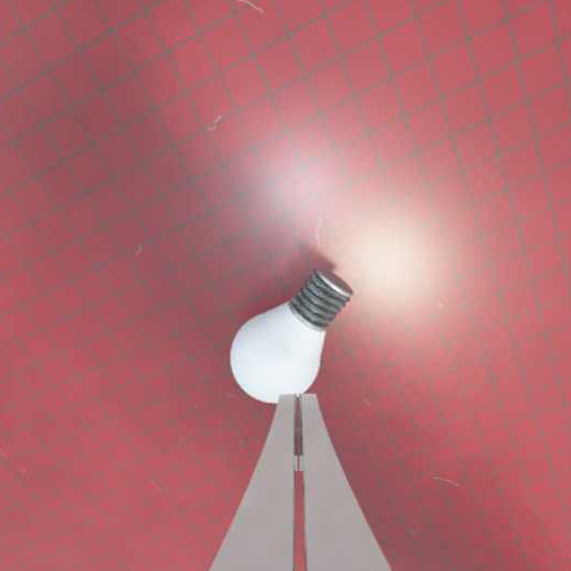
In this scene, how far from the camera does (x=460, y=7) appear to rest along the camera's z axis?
17.3 centimetres

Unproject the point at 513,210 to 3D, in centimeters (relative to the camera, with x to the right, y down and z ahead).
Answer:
(12.8, -4.2, 20.3)

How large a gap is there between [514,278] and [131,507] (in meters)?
0.324

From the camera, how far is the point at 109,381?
0.251 meters

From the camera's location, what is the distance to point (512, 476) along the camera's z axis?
26.6 cm

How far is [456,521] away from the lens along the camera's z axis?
0.283 meters

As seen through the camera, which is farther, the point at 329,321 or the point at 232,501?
the point at 232,501

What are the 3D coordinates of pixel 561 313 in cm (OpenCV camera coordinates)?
(17.0, 1.7, 22.2)

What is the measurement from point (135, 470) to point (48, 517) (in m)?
0.094

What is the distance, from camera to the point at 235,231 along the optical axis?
21.3 centimetres

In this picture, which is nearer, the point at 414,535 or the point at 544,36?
the point at 544,36

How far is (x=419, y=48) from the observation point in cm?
17.9

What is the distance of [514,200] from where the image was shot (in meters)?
0.201

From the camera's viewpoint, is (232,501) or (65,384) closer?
(65,384)

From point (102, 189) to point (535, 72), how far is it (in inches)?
9.24

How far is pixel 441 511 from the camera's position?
0.280 m

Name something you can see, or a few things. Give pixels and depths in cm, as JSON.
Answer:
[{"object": "bulb", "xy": [288, 339], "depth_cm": 18.7}]
